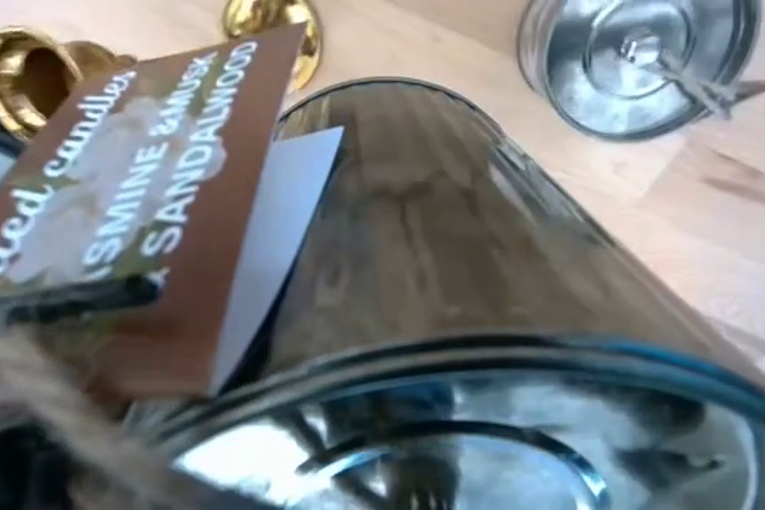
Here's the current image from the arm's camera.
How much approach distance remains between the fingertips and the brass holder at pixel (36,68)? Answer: 43 mm
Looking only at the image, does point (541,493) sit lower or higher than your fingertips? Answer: Lower
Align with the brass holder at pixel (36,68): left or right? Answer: Left
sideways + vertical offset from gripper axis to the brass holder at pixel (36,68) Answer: Left 99 mm; up 59 mm
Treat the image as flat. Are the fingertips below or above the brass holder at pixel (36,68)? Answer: Below
